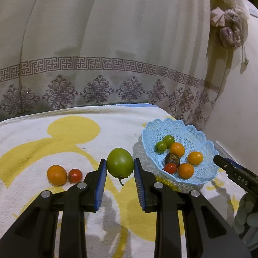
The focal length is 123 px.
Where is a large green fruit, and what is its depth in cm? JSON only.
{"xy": [120, 165], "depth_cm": 11.1}
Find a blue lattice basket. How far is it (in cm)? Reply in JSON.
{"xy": [198, 138], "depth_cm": 30.6}
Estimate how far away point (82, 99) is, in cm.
45.9
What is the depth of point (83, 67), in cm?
37.7
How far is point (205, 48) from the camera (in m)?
0.410
